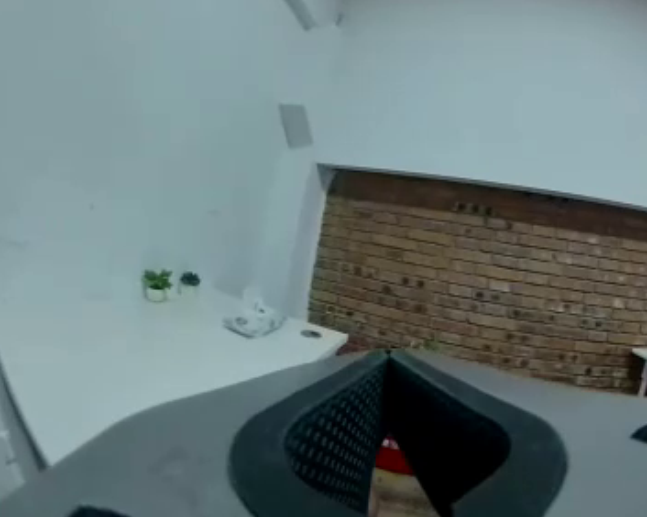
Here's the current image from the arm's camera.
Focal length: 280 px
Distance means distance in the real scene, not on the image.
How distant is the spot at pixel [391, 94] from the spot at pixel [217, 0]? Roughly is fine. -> about 0.83m
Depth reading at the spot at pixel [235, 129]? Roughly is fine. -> about 1.00m
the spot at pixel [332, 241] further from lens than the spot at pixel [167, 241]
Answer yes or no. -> yes
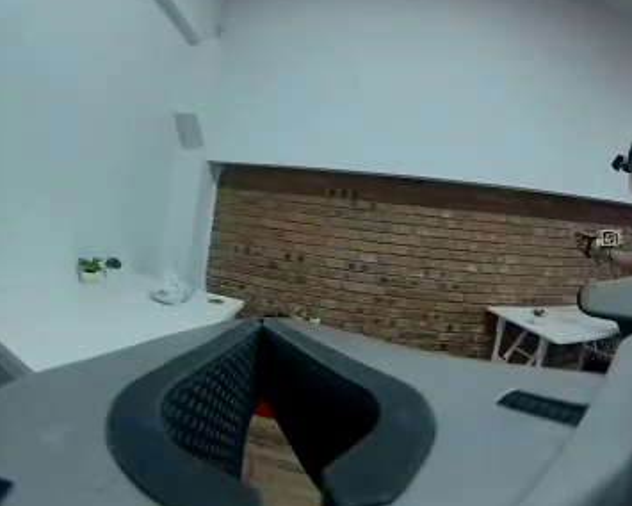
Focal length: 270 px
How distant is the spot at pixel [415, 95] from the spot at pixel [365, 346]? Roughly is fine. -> about 1.55m
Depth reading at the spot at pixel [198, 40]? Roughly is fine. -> about 1.07m
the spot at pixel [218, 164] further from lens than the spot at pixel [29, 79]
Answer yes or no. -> yes
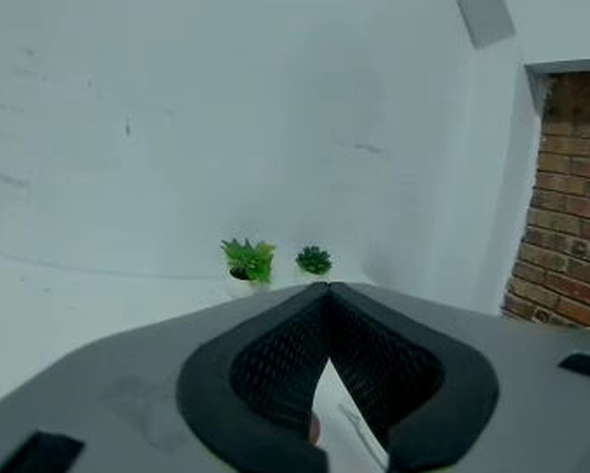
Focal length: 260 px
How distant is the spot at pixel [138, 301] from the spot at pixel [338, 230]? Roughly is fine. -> about 0.39m
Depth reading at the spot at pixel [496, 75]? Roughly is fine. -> about 0.51m
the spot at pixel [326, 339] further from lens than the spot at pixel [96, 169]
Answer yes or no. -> no
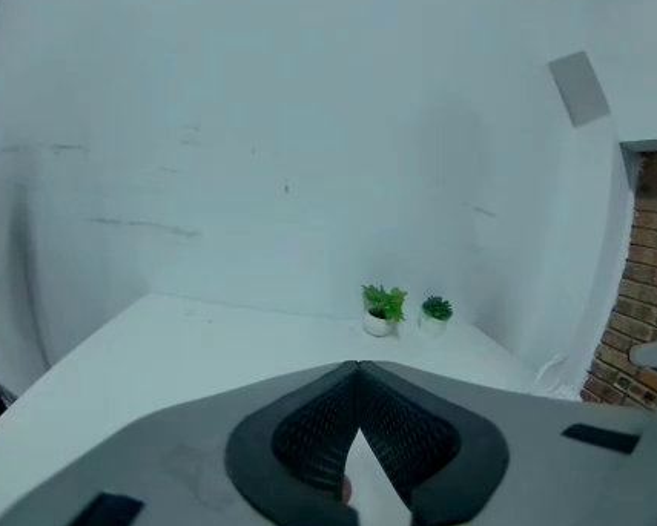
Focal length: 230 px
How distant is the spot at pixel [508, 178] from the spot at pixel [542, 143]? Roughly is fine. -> about 0.20m
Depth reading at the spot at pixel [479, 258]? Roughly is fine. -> about 0.50m
